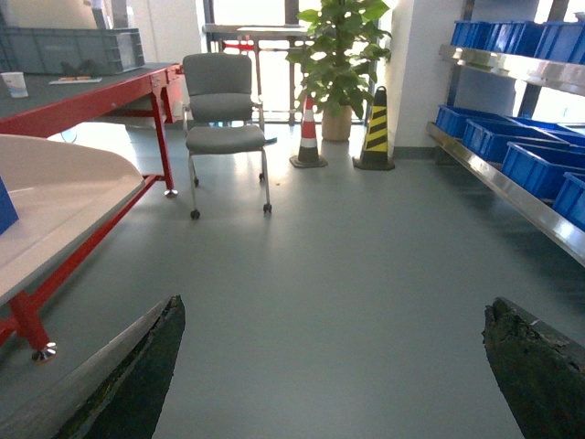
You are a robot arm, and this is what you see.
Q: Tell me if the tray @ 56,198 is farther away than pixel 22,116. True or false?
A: False
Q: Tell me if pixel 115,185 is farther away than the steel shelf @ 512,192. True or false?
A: False
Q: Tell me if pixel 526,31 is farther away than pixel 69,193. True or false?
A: True
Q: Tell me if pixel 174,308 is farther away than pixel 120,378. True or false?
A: True
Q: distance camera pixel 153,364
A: 81 millimetres
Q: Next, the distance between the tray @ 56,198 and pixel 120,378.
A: 307 millimetres
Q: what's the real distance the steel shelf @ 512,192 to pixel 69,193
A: 2007 millimetres
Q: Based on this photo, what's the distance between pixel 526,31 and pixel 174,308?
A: 2295 millimetres
